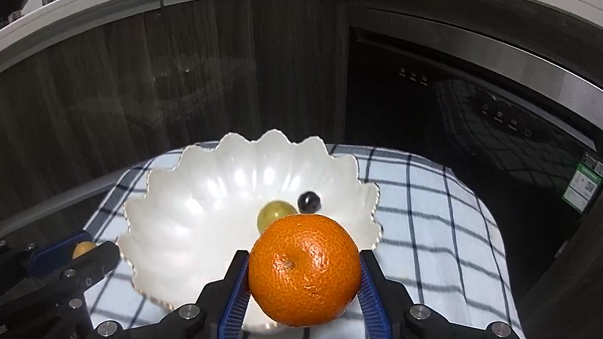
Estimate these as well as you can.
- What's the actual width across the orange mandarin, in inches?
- Close to 1.6 inches.
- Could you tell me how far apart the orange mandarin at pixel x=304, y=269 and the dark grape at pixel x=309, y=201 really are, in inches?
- Looks like 10.0 inches.
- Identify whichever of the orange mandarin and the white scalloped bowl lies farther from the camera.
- The white scalloped bowl is further away.
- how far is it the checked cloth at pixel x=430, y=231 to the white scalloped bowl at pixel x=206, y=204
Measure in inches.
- That's roughly 11.5 inches.
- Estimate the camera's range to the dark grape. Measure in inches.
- I'd say 13.8 inches.
